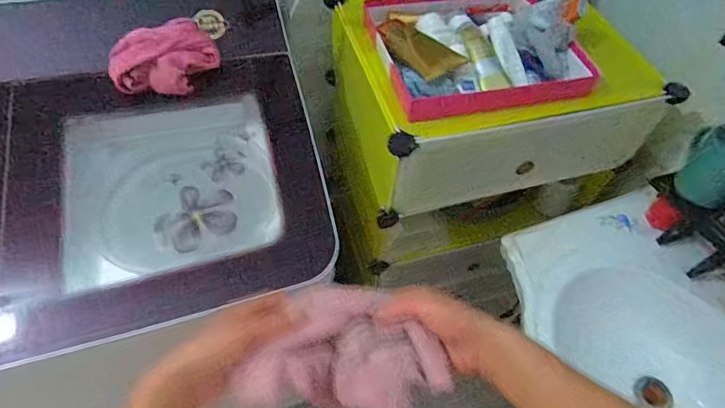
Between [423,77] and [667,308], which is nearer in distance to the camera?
[423,77]

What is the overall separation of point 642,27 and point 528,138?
294mm

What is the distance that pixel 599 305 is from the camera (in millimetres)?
802

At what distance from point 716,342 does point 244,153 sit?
76.8 centimetres

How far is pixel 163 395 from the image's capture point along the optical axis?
0.35 m

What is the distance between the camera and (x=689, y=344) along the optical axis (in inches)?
28.18

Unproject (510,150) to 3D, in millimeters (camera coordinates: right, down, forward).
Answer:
(300, -110, 913)

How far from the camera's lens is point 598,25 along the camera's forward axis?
80.2 cm

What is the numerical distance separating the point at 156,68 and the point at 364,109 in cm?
31.4

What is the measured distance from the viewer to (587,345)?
81.5 centimetres

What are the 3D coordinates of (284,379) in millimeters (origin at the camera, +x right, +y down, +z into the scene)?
(-65, 147, 388)

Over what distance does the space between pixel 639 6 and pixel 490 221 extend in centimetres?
49.3

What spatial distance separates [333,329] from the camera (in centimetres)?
41.4

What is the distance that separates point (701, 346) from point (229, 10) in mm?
952

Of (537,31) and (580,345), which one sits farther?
(580,345)

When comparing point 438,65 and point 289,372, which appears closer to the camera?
point 289,372

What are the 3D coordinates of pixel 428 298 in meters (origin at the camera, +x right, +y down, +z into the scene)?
(0.062, 0.088, 0.427)

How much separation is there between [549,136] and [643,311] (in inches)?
13.52

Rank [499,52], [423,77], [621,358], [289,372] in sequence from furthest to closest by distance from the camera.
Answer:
[621,358] → [499,52] → [423,77] → [289,372]

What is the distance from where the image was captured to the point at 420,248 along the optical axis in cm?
96.3

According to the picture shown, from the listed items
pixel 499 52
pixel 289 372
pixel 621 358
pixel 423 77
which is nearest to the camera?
pixel 289 372

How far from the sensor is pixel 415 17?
2.466 ft

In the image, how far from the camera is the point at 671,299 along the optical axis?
0.73m
